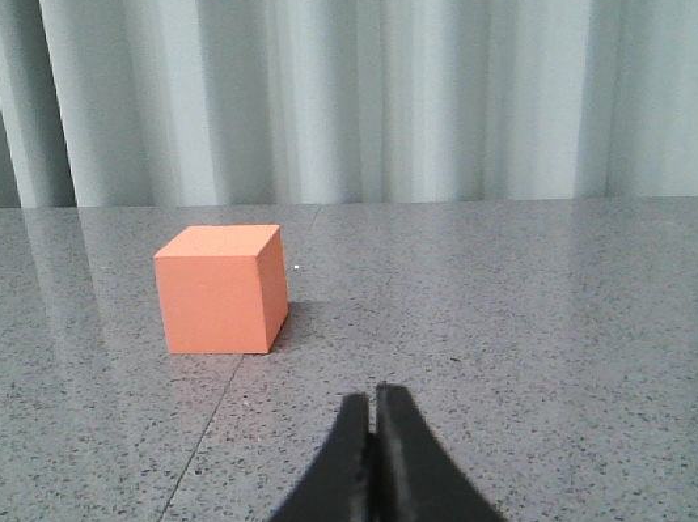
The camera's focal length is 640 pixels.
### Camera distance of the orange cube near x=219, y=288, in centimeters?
37.2 centimeters

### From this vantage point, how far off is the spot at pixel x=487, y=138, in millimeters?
701 millimeters

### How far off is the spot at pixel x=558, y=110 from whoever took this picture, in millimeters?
662 millimeters

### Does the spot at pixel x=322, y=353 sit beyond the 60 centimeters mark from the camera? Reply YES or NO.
NO

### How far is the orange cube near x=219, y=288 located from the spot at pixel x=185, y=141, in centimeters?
38.5 centimeters

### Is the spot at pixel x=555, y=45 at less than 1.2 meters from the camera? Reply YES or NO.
YES

